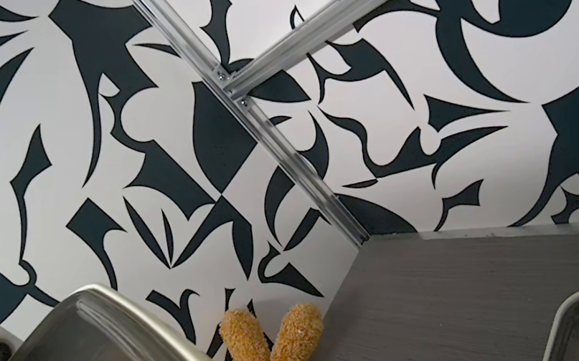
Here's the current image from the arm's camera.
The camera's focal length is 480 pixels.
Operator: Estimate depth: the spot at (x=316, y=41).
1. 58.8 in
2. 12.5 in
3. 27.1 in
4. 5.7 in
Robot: 3.
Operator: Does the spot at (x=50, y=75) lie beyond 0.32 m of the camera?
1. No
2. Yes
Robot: 2.
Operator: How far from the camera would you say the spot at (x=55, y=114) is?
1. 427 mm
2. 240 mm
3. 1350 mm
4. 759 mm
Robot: 4.
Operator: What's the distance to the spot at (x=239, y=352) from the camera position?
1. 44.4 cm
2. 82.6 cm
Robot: 2.
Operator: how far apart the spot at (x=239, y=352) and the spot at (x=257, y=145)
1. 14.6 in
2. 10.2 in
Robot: 1.
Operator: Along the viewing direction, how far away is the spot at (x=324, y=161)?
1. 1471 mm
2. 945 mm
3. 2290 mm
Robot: 2.
